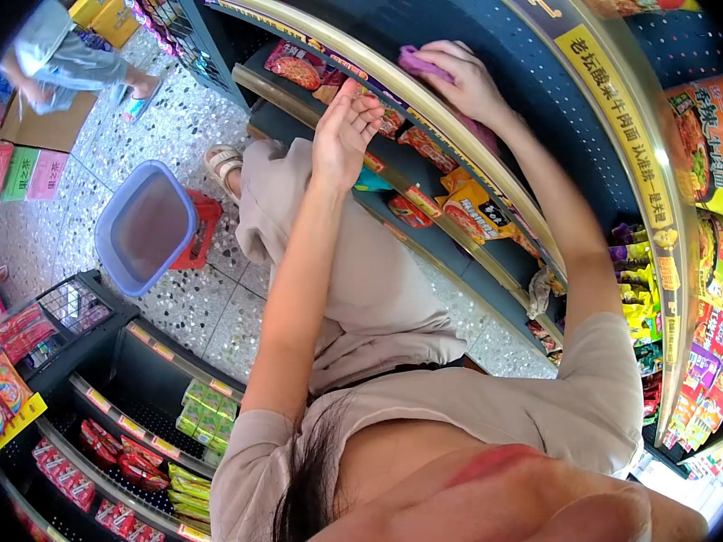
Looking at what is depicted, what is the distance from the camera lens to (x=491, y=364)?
130.0 centimetres

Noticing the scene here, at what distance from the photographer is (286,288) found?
1.088 ft

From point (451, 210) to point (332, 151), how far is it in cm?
36.0

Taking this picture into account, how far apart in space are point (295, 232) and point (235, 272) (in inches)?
29.08

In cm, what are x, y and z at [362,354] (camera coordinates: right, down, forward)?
(0.2, 13.0, 42.0)

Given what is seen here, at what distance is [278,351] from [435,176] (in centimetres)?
48.6

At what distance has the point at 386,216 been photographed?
0.859m

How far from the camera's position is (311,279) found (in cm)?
34.4

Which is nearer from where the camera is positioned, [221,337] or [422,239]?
[422,239]

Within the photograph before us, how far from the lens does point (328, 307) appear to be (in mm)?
407

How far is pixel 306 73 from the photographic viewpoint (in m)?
0.445

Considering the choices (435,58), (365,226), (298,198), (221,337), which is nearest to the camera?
(435,58)

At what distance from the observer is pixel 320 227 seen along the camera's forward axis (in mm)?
336

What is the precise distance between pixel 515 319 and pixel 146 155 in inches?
67.99

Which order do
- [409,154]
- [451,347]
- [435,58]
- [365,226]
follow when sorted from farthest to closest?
[409,154], [451,347], [365,226], [435,58]

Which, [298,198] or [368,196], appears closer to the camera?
[298,198]

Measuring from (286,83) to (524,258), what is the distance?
711mm

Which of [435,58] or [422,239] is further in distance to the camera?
[422,239]

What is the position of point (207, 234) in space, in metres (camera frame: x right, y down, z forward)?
(-0.538, -0.131, 0.861)

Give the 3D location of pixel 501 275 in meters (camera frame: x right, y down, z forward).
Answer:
(0.370, 0.012, 0.673)

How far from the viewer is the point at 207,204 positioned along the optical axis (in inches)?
33.69

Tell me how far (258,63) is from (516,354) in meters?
1.684

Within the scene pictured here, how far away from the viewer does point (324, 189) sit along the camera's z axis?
0.318 meters
